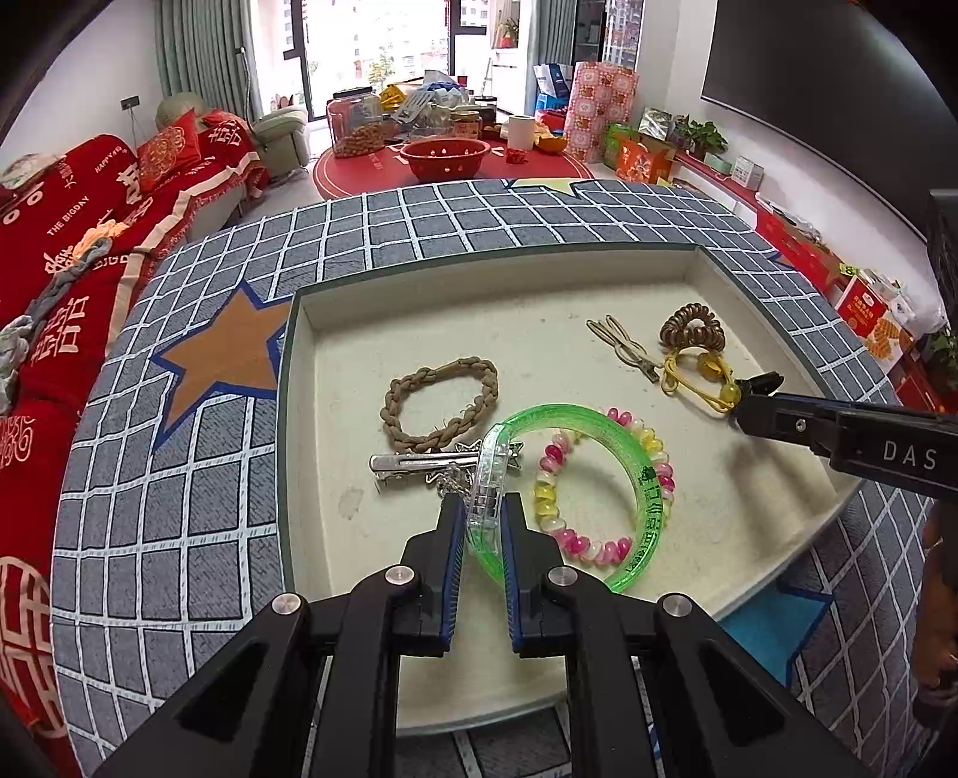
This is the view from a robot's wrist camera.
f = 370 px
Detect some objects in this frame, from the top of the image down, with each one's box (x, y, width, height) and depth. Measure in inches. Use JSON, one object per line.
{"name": "white cup", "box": [508, 116, 27, 35], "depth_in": 31.1}
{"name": "red plastic basket", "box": [400, 138, 91, 45], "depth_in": 22.2}
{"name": "white tray", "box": [278, 244, 579, 490], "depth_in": 5.8}
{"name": "brown spiral hair tie", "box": [660, 303, 66, 49], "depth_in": 8.8}
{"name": "colorful beaded bracelet", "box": [533, 408, 142, 158], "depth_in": 5.2}

